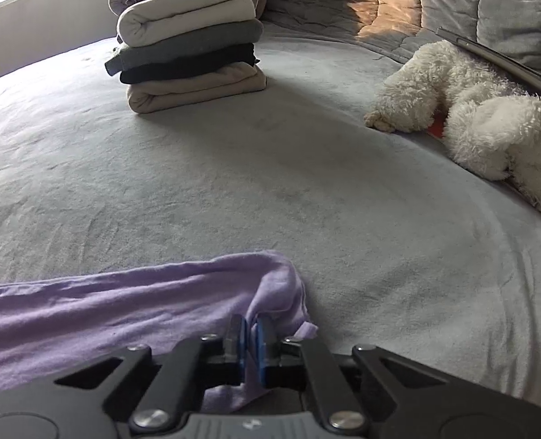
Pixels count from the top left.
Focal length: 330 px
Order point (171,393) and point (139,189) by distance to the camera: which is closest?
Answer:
Point (171,393).
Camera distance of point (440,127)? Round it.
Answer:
34 cm.
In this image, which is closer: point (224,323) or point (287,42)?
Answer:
Point (224,323).
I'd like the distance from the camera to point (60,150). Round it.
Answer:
35 cm.
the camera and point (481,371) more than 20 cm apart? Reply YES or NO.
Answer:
NO.
